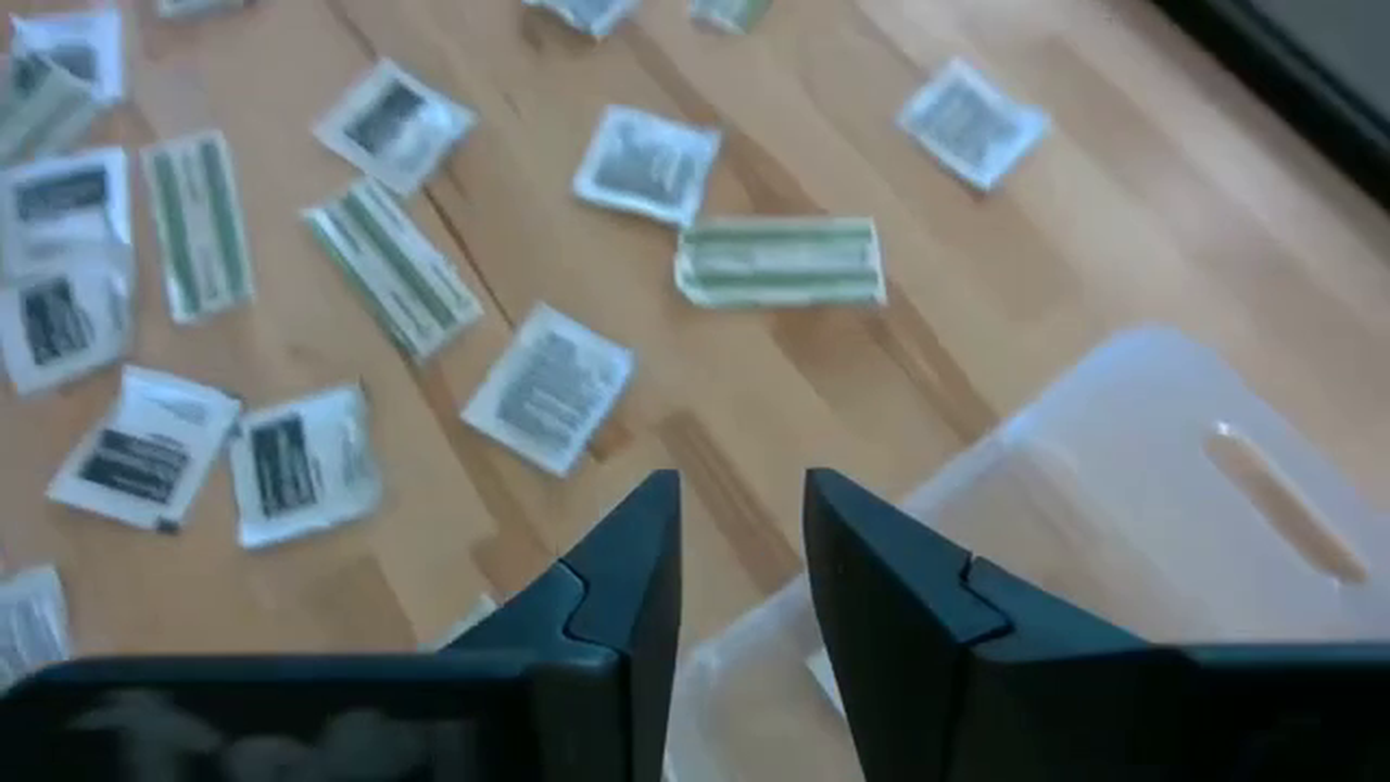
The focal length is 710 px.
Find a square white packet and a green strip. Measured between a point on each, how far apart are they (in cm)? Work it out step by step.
Square white packet: pixel (648, 159), depth: about 31.9 cm
Green strip: pixel (209, 150), depth: about 31.6 cm
Difference across the image: about 19.8 cm
Depth difference = 31.9 - 31.6 = 0.3 cm
Total distance = sqrt(difference across the image^2 + depth difference^2) = sqrt(19.8^2 + 0.3^2) = 19.8 cm
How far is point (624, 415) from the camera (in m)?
0.281
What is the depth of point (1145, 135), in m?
0.331
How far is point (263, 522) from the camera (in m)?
0.263
